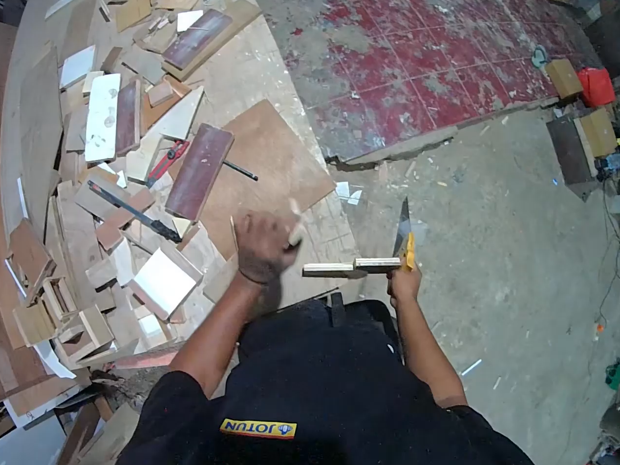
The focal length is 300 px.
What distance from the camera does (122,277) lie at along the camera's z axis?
67.3cm

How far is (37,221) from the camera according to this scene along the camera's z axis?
0.62 metres

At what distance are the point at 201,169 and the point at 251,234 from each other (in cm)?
34.0

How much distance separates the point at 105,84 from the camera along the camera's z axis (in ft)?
2.17

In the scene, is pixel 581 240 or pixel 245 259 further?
pixel 581 240

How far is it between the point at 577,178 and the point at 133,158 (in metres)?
2.56

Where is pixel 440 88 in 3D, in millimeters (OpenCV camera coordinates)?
(684, -758, 1341)

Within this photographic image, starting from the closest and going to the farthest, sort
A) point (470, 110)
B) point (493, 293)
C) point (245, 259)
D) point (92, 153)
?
point (245, 259) < point (92, 153) < point (470, 110) < point (493, 293)

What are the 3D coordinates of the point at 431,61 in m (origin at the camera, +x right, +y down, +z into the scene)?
(0.656, -0.924, 1.340)

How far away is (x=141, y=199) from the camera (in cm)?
69.2

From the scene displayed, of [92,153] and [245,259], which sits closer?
[245,259]

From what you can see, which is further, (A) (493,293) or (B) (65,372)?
(A) (493,293)

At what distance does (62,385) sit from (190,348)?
145.3 cm

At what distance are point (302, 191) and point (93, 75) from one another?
789 millimetres

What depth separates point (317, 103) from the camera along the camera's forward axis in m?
1.34

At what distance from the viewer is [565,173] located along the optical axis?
4.986ft

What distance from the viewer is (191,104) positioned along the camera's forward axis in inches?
27.53

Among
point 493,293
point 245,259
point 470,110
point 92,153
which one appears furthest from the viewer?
point 493,293

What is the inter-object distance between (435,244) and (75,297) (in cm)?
155.0

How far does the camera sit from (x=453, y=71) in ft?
4.43

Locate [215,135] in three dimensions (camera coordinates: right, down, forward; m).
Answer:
(-0.232, -0.237, 0.685)

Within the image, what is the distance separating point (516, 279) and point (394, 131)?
1.18m

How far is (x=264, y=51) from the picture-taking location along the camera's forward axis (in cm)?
72.1
